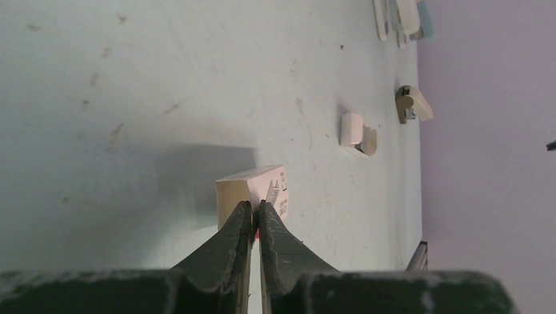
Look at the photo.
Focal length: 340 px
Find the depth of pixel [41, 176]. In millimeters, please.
96 mm
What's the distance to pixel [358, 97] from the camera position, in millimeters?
372 mm
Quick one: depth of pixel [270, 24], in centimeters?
21.5 cm
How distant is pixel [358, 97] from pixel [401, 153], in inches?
9.8 in
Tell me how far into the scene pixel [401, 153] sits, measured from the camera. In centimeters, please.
58.1 cm
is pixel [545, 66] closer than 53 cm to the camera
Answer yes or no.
no
